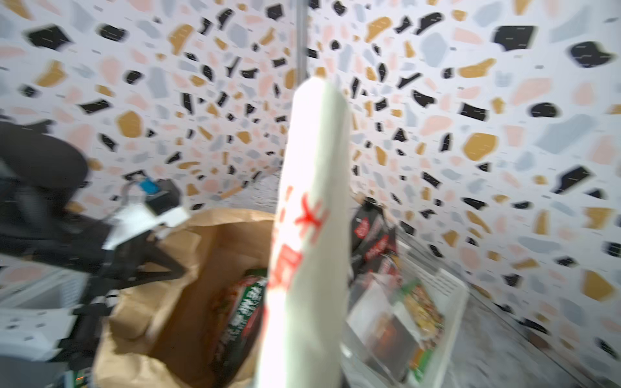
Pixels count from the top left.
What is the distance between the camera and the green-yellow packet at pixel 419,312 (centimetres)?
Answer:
50.6 cm
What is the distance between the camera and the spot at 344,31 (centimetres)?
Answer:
60.3 cm
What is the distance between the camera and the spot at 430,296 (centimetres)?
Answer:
55.3 cm
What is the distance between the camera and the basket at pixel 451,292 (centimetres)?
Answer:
54.1 cm
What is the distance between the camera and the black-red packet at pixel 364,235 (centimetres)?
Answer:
43.9 cm
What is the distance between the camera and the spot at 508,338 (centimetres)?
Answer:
51.5 cm
